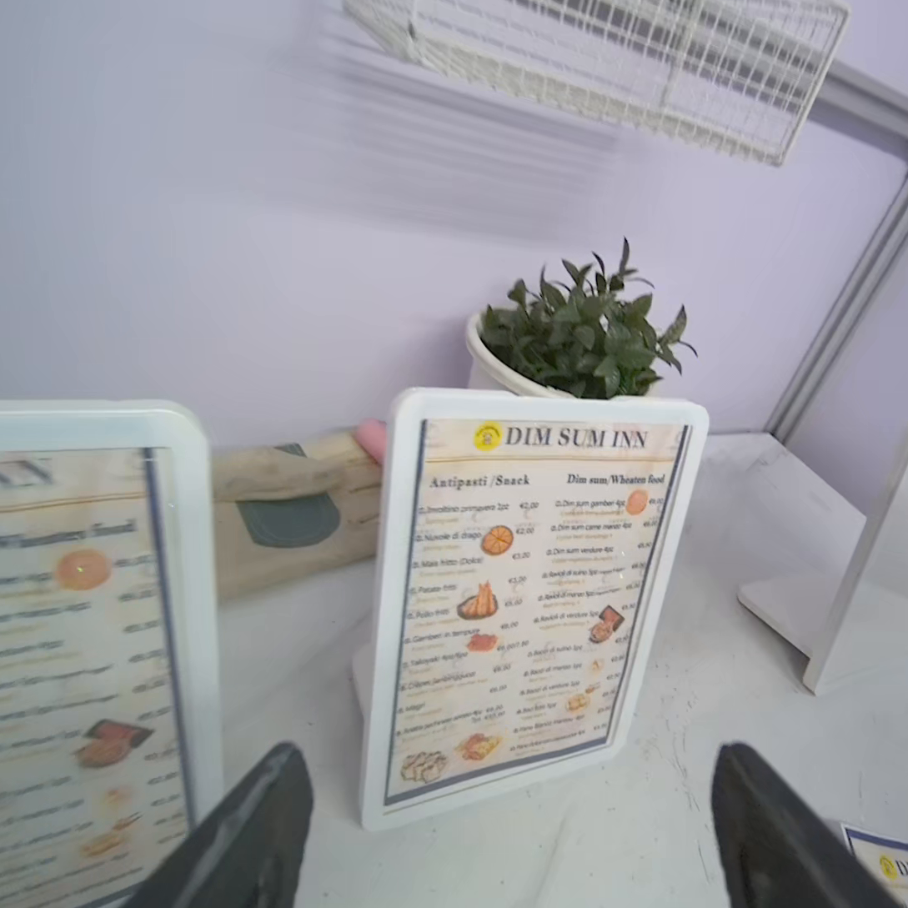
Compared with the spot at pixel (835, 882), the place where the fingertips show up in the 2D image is higher.
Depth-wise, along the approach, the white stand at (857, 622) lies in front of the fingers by 26.9 cm.
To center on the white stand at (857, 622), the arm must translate right.
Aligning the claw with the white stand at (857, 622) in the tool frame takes 26.1 cm right and 21.3 cm down.
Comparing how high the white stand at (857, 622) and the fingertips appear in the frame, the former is higher.
